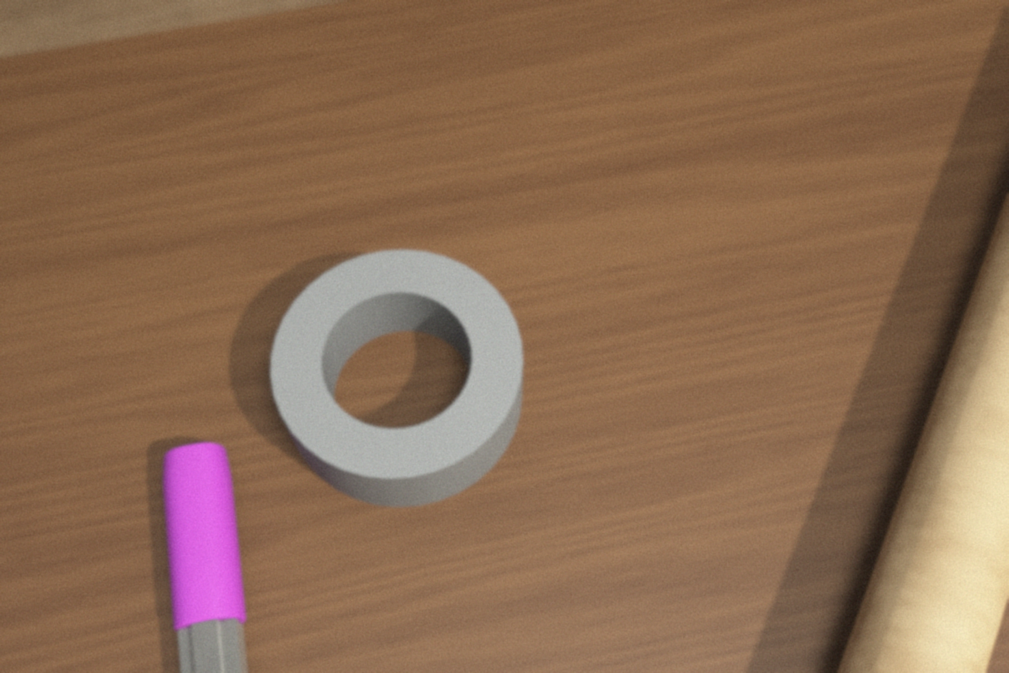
### In three-dimensional space, how far apart are point <973, 259> and point <564, 575>? No need to be exact.
Point <973, 259> and point <564, 575> sit about 0.13 meters from each other.

### camera to point <123, 169> longer than camera to point <930, 578>? (yes/no)
Yes

### How far off is point <973, 259> from whoever took this picture? No need to be exact.
Looking through the camera, point <973, 259> is about 0.27 meters away.

### Which one's nearer, point <573, 310> or point <222, 591>?
In the comparison between point <573, 310> and point <222, 591>, the closer to the camera is point <222, 591>.

### What is the distance between the camera and point <246, 373>? No need to be exact.
From the viewpoint of this photo, point <246, 373> is 0.26 meters away.

### What's the depth to point <564, 575>? No need to be exact.
The distance from the camera to point <564, 575> is 0.24 meters.

